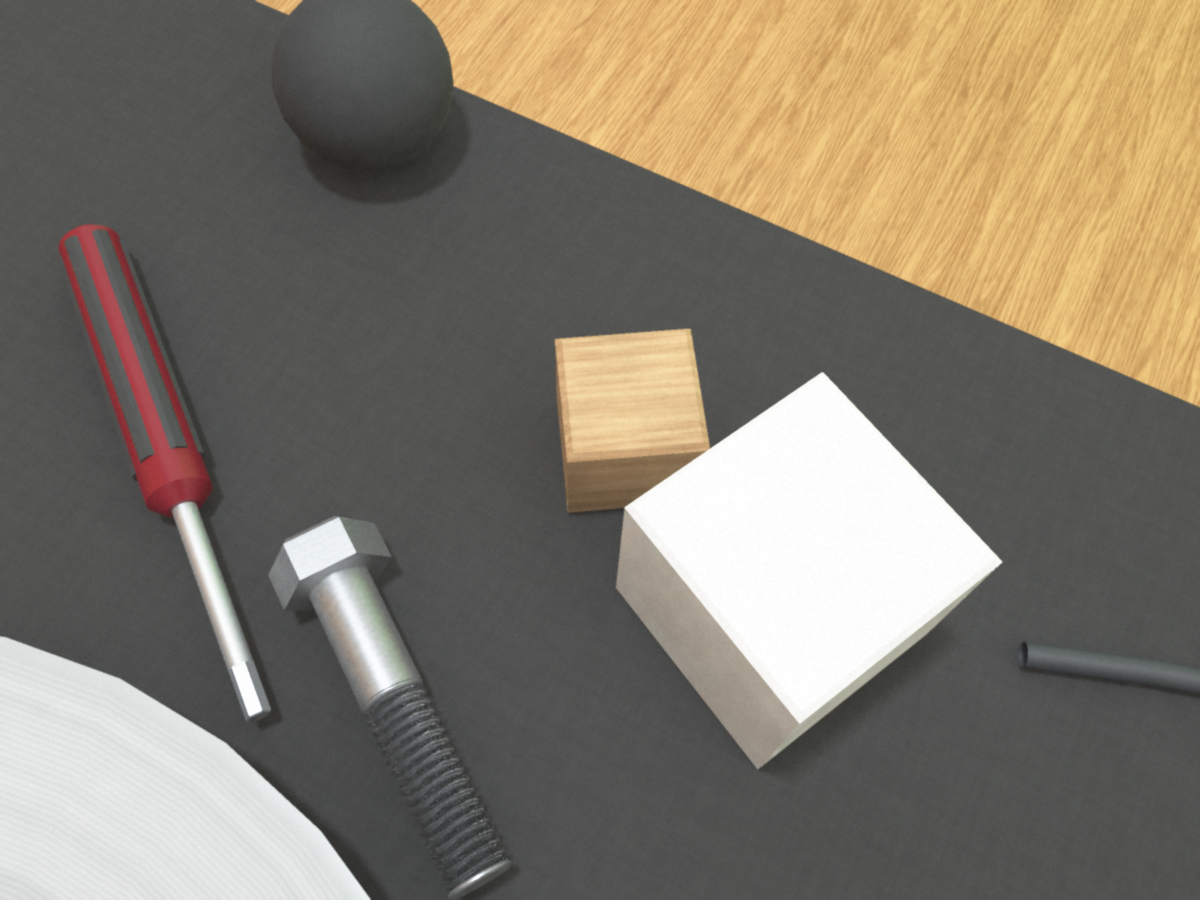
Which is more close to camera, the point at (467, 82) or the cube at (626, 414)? the cube at (626, 414)
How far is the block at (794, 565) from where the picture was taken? roughly 169 mm
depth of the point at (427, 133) roughly 238 mm
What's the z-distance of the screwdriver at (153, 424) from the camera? roughly 210 mm
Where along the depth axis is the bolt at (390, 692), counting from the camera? roughly 187 mm
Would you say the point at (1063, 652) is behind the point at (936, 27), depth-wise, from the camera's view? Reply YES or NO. NO
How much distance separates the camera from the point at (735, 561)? roughly 169 mm
